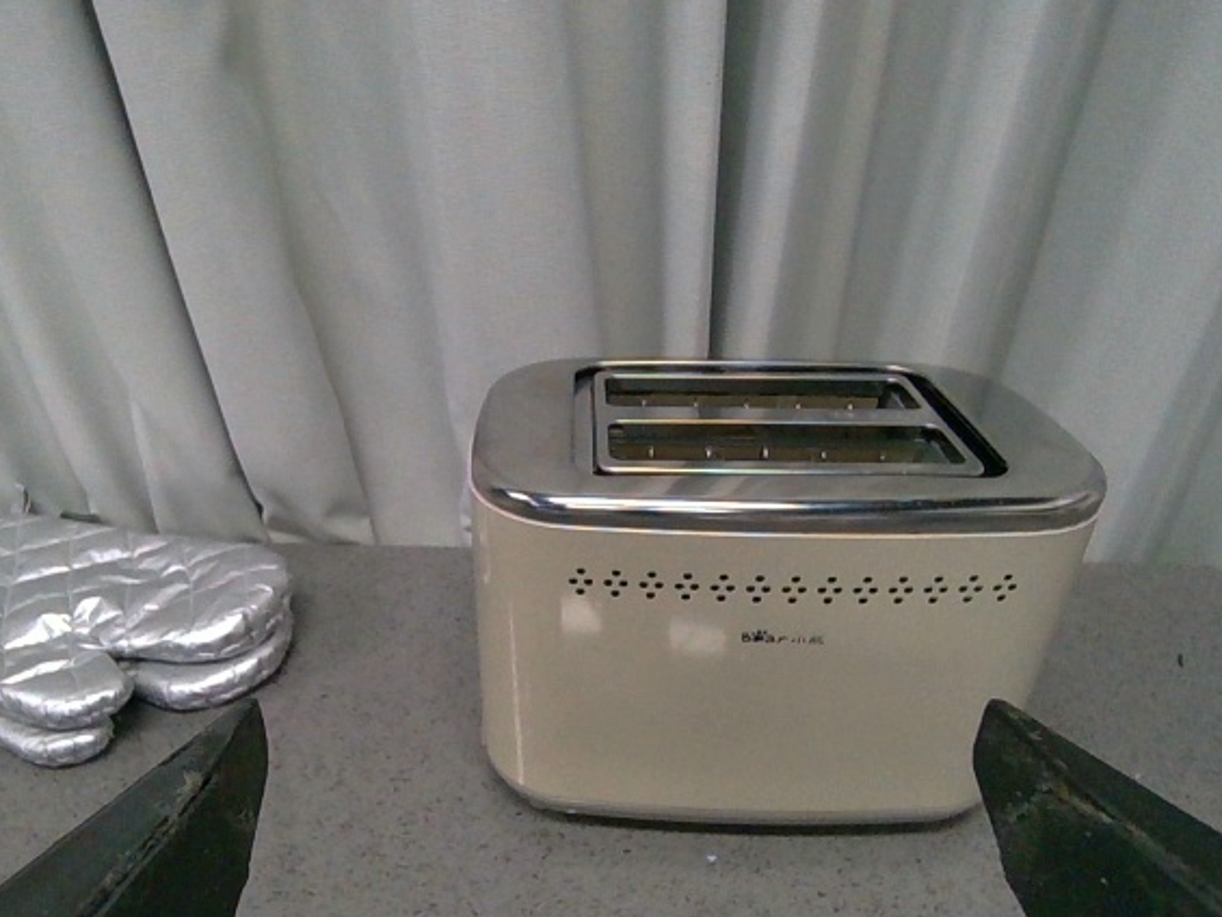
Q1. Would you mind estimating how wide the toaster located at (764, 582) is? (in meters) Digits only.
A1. 0.231

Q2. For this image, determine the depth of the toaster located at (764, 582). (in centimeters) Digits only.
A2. 32.1

